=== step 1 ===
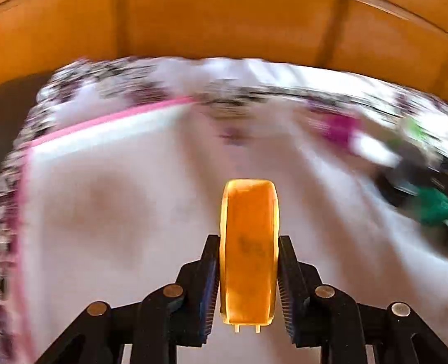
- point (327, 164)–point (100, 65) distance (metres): 0.368
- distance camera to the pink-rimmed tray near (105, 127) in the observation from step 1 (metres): 0.234
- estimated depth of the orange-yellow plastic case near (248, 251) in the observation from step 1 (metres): 0.104
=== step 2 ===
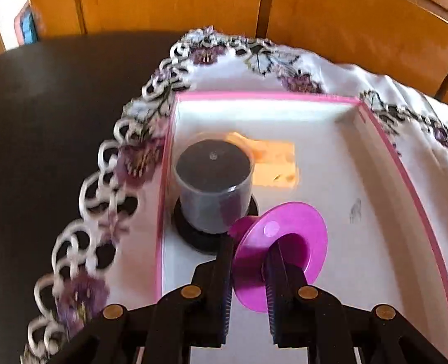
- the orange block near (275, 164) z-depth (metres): 0.176
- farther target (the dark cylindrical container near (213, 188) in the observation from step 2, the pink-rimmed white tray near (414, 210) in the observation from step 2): pink-rimmed white tray
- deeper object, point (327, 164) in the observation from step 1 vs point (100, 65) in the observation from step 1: point (100, 65) in the observation from step 1
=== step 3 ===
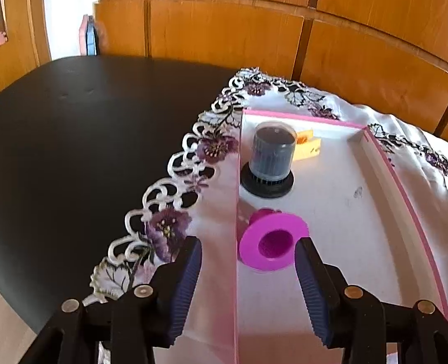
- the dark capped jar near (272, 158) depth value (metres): 0.236
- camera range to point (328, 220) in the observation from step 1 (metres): 0.217
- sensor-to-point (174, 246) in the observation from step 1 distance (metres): 0.189
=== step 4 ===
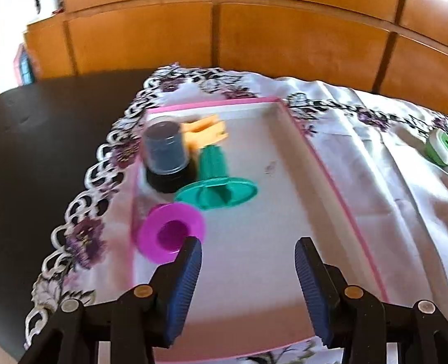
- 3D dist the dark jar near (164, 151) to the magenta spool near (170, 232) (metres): 0.080
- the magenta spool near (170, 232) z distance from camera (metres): 0.202
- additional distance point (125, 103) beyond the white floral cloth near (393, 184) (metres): 0.128
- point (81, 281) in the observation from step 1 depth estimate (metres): 0.164
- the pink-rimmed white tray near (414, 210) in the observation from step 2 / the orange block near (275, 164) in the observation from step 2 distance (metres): 0.120
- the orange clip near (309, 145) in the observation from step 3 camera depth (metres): 0.294
